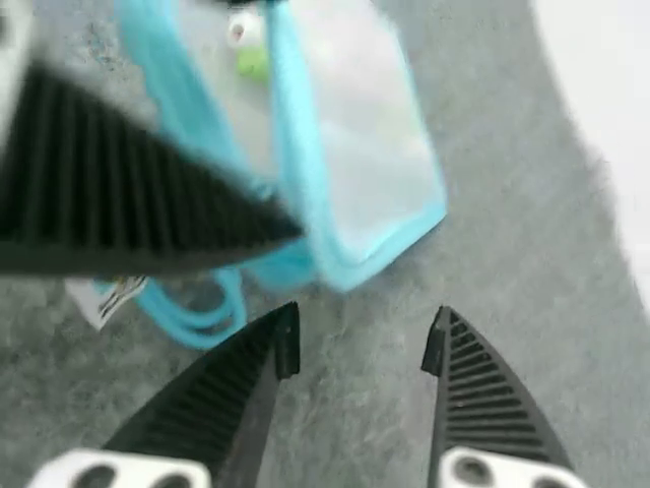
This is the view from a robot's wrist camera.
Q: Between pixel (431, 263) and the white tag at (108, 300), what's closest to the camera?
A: the white tag at (108, 300)
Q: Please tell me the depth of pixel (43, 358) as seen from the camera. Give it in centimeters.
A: Somewhere near 18.3 centimeters.
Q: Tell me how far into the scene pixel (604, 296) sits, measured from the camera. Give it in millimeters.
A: Pixel (604, 296) sits about 360 millimeters away.
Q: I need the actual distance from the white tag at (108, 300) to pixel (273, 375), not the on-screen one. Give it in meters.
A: ~0.115 meters
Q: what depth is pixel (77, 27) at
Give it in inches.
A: It's roughly 8.7 inches from the lens.
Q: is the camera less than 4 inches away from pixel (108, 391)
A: No
